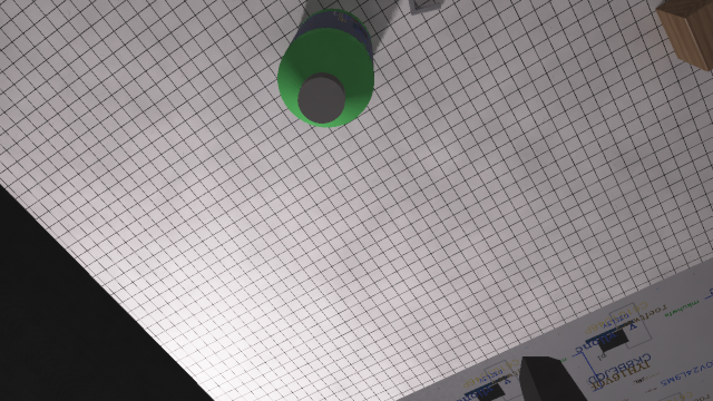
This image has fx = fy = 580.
Is the block at (x=690, y=30) set back farther from the camera than the bottle at (x=328, y=69)? Answer in JSON. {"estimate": true}
Along the viewing direction, how far away is pixel (x=61, y=357), in inches? Answer in JSON. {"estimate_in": 28.7}
Guess how far pixel (x=3, y=147) is from the lens. Measure in inches. Answer in JSON. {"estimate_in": 21.7}
Nearer to camera: pixel (x=710, y=145), or pixel (x=653, y=301)? Answer in JSON. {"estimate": "pixel (x=710, y=145)"}
